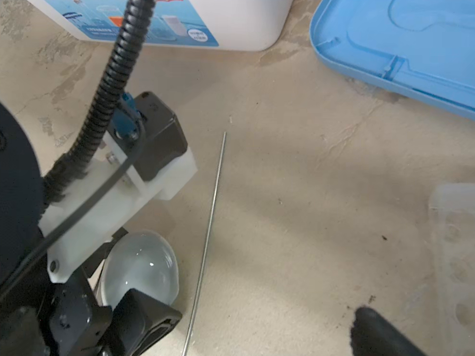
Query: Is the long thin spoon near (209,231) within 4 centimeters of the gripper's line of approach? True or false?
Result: False
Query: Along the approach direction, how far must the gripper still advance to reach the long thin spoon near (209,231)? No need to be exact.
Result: 13 centimeters
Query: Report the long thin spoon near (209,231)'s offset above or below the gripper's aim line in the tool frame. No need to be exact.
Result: Down: 8 centimeters
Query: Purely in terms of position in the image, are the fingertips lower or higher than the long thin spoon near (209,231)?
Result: Lower
